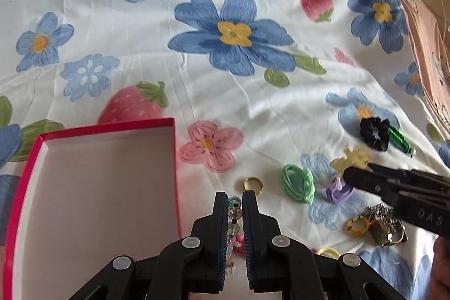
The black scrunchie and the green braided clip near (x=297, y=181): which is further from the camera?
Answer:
the black scrunchie
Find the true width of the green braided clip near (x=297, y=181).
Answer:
4.0 cm
